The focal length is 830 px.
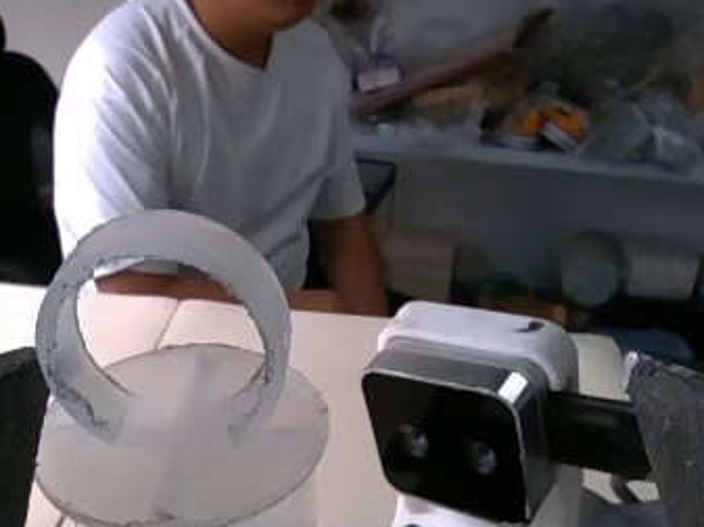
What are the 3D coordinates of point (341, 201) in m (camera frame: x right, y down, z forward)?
(-0.016, -0.076, 1.059)

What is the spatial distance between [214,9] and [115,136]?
6.95 inches

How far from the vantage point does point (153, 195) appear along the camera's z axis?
0.892 m

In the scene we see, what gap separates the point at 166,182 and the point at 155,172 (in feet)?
0.074

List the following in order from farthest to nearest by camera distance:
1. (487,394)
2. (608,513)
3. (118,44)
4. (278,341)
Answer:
(118,44) → (608,513) → (487,394) → (278,341)

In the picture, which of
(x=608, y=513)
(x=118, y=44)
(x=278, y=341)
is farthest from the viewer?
(x=118, y=44)

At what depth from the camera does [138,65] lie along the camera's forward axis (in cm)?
88.2

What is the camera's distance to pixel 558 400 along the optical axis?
0.592 feet

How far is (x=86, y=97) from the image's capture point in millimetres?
872

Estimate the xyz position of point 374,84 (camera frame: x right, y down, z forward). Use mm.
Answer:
(40, -341, 1628)

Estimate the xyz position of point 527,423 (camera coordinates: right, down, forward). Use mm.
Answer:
(36, 34, 176)

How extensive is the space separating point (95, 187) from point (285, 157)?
231mm

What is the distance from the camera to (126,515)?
0.098m

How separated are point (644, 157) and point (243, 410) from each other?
147.3 cm

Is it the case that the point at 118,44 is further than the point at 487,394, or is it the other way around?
the point at 118,44

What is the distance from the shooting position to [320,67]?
1.001m

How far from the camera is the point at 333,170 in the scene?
1.044 meters

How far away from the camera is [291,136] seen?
3.225 feet

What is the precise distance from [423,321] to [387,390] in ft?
0.061

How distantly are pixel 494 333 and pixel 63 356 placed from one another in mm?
109

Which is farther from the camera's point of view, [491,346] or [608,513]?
[608,513]

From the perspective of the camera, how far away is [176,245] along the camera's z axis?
0.346 ft
